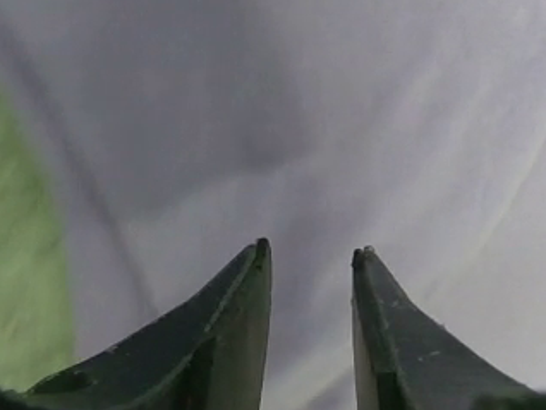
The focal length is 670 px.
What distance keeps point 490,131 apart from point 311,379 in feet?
0.344

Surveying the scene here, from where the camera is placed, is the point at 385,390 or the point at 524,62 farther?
the point at 524,62

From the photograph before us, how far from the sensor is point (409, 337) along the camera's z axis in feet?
0.308

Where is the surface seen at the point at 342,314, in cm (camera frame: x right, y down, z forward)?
(2.4, 3.7, 22.7)

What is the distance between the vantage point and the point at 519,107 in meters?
0.217

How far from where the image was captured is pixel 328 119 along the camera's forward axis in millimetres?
188

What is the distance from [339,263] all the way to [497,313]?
87 millimetres

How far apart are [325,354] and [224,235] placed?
66 millimetres

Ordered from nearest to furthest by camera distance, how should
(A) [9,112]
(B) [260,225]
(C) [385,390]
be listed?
(C) [385,390] → (A) [9,112] → (B) [260,225]

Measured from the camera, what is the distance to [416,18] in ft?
0.605

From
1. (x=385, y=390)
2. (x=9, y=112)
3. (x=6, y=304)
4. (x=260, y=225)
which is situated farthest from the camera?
(x=260, y=225)

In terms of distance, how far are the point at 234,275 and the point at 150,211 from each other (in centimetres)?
6.1

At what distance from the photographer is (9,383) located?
7.33 inches

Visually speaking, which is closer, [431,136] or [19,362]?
[19,362]

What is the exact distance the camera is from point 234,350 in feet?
0.349

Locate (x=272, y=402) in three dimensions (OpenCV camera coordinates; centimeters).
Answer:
(0.0, 6.7, 23.2)

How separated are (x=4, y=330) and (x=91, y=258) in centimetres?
2.8

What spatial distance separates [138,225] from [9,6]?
0.062m

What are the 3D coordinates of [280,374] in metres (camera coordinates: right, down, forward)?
(0.003, 0.057, 0.227)

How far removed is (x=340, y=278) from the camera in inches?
8.62

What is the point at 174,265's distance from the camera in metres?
0.190

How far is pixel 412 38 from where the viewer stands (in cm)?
18.7

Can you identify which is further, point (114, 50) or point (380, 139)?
point (380, 139)
